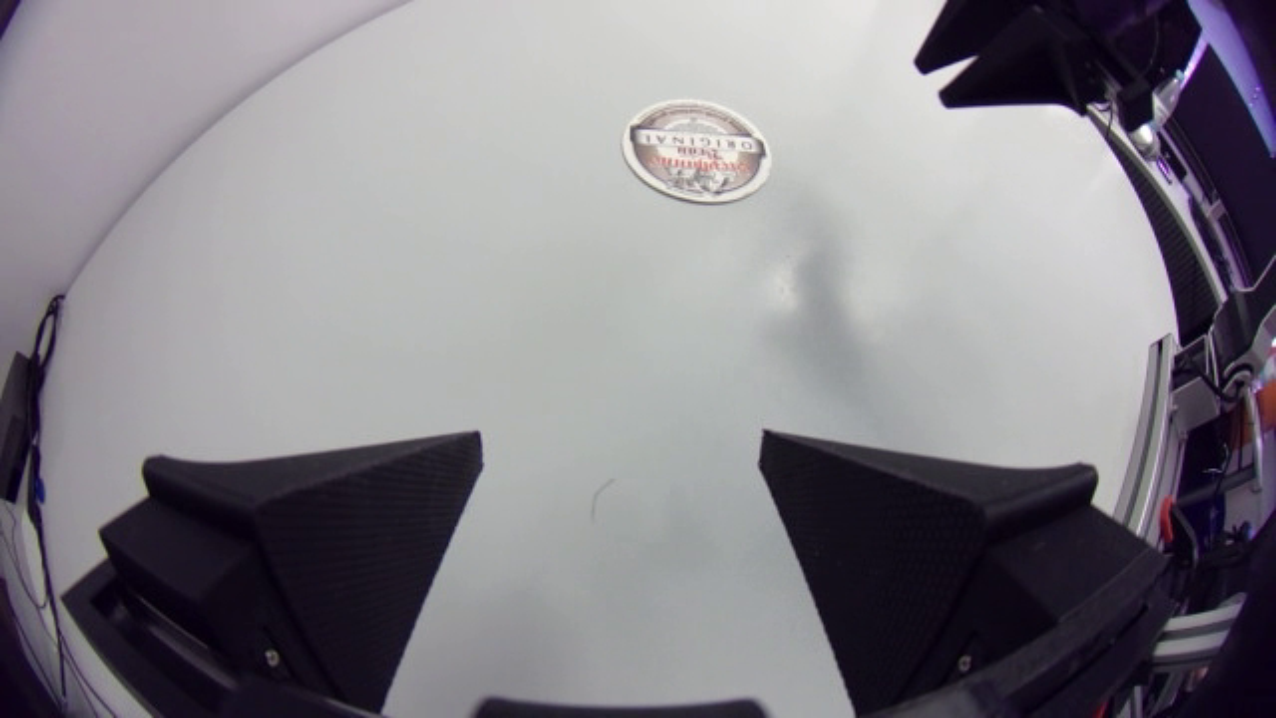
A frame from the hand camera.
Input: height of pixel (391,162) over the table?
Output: 0.0 centimeters.
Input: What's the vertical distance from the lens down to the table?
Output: 21.2 centimeters.
